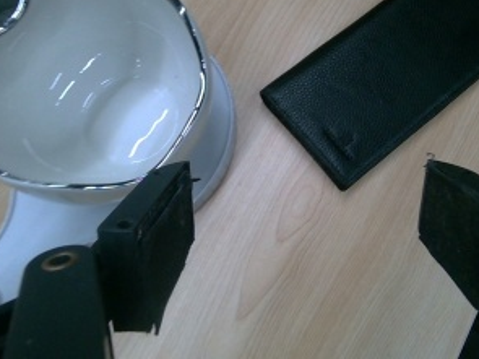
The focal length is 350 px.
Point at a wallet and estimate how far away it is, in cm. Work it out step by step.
Pixel: (377, 80)
Edges: (359, 19), (437, 112)
Size in pixels = sqrt((437 - 359)^2 + (112 - 19)^2) = 121 px
True size: about 9.1 cm
Depth = focal length * true size / size in pixels = 350 * 9.1 / 121 = 26.3 cm
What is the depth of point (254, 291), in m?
0.232
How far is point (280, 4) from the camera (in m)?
0.293
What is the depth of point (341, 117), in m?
0.246
